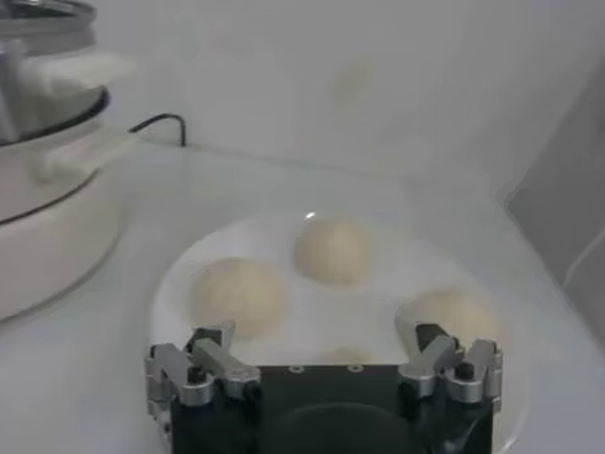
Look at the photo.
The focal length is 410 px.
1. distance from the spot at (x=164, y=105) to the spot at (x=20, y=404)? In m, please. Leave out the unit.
0.479
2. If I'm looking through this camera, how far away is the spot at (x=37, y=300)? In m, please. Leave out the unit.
0.337
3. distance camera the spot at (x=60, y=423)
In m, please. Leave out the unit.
0.266
